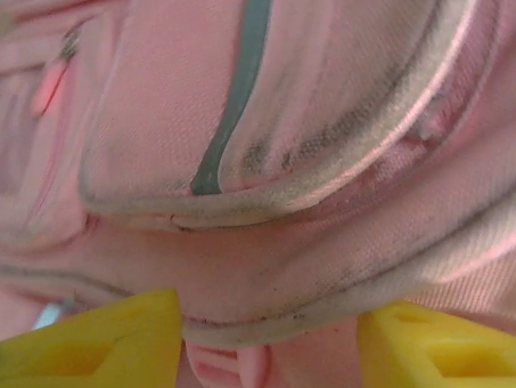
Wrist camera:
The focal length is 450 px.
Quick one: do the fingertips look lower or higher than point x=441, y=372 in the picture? higher
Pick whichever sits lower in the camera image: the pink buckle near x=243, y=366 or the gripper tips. the pink buckle near x=243, y=366
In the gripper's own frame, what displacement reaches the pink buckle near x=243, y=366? left: 0.3 in / down: 1.3 in / forward: 0.5 in
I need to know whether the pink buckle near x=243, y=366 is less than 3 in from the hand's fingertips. yes
